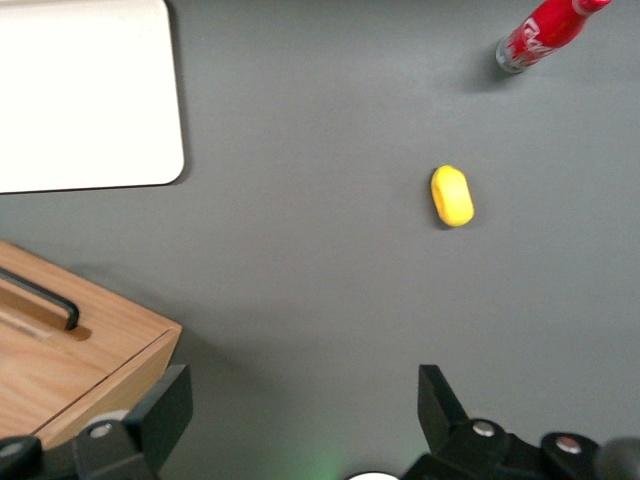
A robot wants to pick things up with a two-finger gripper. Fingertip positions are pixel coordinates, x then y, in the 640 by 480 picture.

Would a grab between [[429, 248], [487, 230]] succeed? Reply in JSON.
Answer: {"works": false, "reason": "misses"}

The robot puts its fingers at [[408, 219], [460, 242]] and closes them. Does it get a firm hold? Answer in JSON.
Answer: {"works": false, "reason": "misses"}

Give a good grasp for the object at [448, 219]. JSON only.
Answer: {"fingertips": [[427, 202], [470, 189]]}

